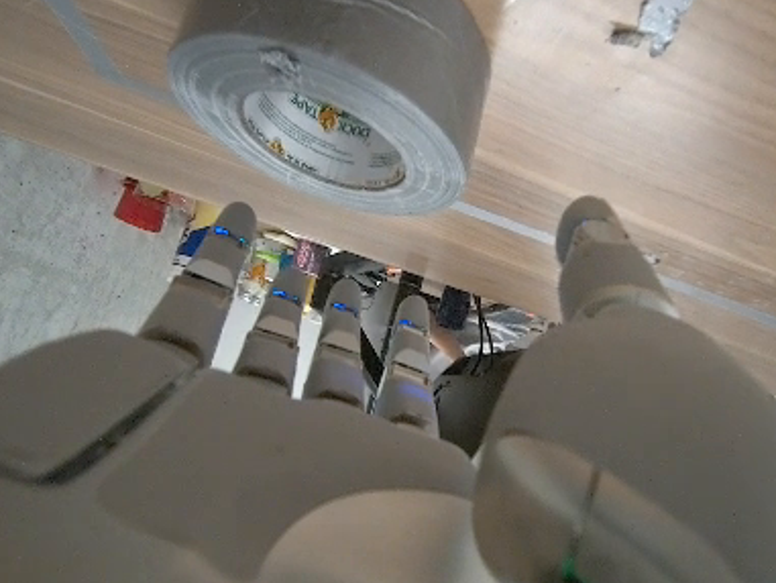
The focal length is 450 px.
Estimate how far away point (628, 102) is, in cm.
20.6
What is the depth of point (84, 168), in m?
0.731
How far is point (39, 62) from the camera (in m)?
0.325
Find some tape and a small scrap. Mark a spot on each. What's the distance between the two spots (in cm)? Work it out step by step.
Tape: pixel (330, 56), depth ≈ 15.3 cm
Small scrap: pixel (669, 1), depth ≈ 15.6 cm
Difference in the image plane ≈ 11.8 cm
Depth difference = 15.6 - 15.3 = 0.3 cm
Total distance = √(difference in the image plane² + depth difference²) = √(11.8² + 0.3²) = 11.8 cm
